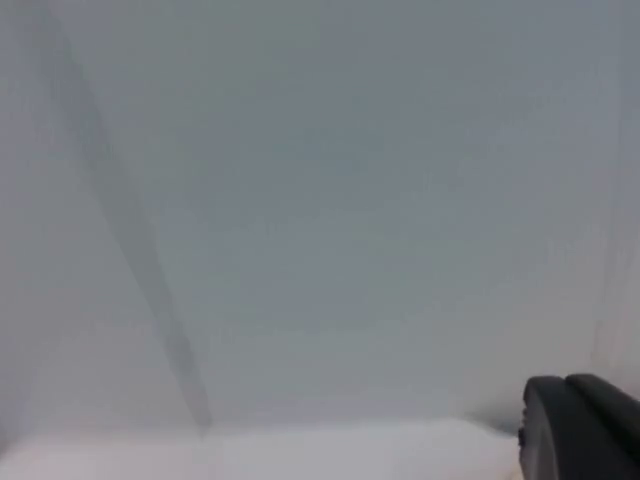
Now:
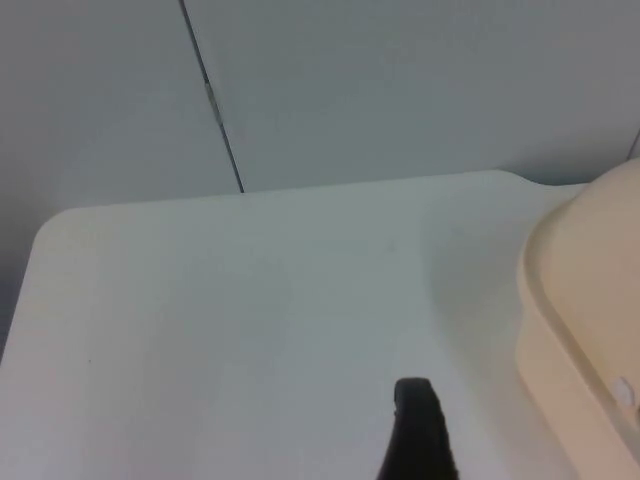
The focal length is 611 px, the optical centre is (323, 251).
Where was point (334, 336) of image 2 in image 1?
out of view
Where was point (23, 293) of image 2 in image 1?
out of view
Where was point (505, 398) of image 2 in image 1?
out of view
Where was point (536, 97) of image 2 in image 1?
[455, 359]
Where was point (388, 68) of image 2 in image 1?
[313, 340]
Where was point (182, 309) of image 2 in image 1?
out of view
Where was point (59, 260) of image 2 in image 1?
out of view
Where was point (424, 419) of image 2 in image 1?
on the gripper
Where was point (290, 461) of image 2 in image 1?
out of view
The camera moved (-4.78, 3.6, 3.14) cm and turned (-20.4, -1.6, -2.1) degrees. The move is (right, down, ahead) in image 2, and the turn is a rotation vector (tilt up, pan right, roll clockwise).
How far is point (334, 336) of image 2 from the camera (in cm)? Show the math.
In image 1: out of view, so can't triangulate
Estimated depth ≈ 53.7 cm
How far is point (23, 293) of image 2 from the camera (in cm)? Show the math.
In image 1: out of view, so can't triangulate
Estimated depth ≈ 59.7 cm
